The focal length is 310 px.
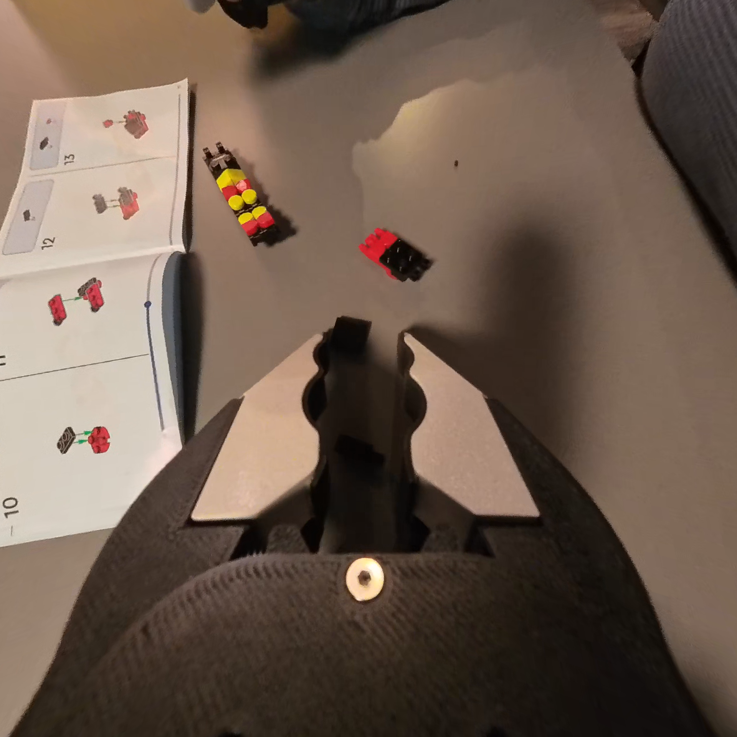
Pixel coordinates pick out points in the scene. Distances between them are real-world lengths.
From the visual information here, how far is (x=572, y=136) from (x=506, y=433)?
21.4cm

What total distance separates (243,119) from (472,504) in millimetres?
255

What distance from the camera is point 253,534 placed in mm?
62

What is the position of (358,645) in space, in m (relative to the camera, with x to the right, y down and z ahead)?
(-0.001, 0.039, 0.043)

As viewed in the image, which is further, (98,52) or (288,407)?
(98,52)

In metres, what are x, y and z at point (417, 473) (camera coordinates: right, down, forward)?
(0.011, 0.024, 0.072)

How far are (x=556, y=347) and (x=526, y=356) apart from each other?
1.6 cm

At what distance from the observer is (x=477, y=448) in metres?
0.079

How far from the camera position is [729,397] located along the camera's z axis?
0.473 feet

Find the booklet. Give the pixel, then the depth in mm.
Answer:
(91, 319), 140 mm

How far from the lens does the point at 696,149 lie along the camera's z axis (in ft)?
0.545

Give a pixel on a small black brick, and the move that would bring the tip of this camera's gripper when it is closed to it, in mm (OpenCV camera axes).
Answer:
(351, 337), offset (-9, 0, 2)

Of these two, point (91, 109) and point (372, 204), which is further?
point (91, 109)

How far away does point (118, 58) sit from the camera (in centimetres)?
21.9

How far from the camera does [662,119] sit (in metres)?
0.182

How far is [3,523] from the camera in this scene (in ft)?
0.430

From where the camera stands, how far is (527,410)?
5.69 inches

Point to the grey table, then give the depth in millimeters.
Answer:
(538,279), 164 millimeters

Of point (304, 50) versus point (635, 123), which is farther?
point (304, 50)

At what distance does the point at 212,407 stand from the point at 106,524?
63 millimetres
